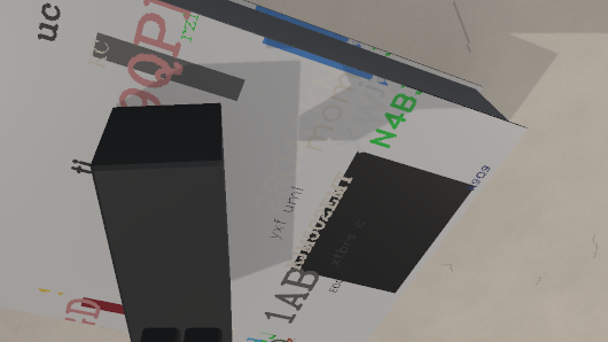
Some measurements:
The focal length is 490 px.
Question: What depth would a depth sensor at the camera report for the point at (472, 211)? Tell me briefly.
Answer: The depth is 8.1 in.

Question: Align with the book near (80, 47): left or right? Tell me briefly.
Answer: From what I can see, left.

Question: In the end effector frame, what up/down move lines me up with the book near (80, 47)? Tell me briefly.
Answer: It's 2.0 in up.

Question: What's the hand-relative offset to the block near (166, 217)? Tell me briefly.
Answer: Looks like 0.2 in to the left, 0.6 in up and 0.9 in forward.

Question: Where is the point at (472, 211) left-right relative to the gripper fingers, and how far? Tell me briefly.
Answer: Roughly 4.3 in to the right.

